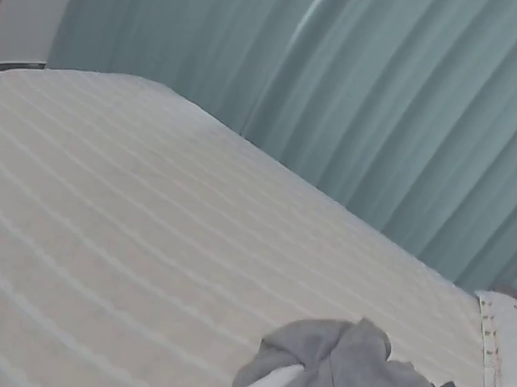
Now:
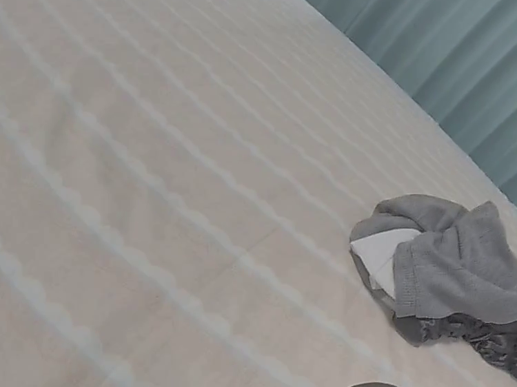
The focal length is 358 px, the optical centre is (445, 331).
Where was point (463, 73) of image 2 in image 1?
[364, 146]
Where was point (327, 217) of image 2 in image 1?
[207, 373]
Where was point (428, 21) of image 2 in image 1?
[321, 101]
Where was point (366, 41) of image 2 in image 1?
[265, 133]
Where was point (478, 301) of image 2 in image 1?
out of view
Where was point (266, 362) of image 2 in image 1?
out of view
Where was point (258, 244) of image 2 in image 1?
out of view
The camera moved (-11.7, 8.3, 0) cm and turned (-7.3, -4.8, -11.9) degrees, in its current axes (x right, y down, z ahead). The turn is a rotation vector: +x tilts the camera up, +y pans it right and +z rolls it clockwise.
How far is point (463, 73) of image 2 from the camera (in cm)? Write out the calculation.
Same point in image 1: (364, 146)
Lens distortion: too large to triangulate
Estimated depth ≈ 128.1 cm
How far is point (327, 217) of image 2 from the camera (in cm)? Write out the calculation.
Same point in image 1: (207, 373)
Lens distortion: too large to triangulate
Estimated depth ≈ 42.0 cm
